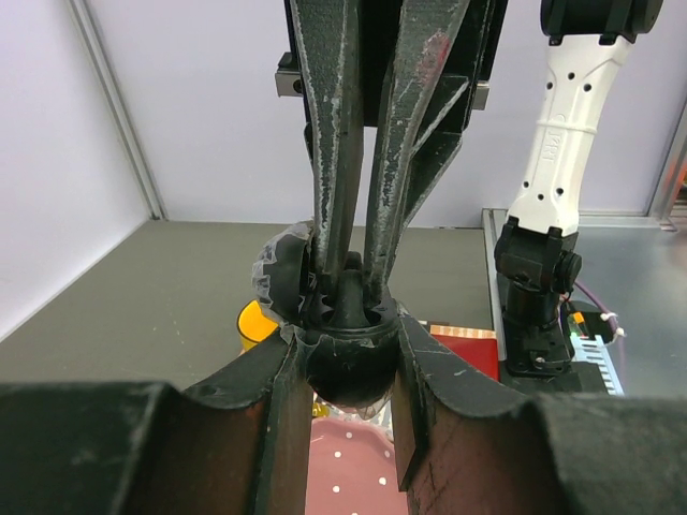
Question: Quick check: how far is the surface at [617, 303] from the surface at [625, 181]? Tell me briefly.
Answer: 11.3 inches or so.

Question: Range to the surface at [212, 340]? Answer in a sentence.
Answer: It's about 23.0 inches away.

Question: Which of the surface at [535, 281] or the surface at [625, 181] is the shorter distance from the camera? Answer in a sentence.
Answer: The surface at [535, 281] sits closer.

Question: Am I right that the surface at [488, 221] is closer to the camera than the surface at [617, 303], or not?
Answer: No.

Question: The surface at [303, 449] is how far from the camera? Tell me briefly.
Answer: Roughly 3.9 inches from the viewpoint.

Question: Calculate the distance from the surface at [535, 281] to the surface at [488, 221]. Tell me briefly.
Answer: Roughly 13.3 inches.

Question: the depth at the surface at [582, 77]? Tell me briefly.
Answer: 15.6 inches from the camera.

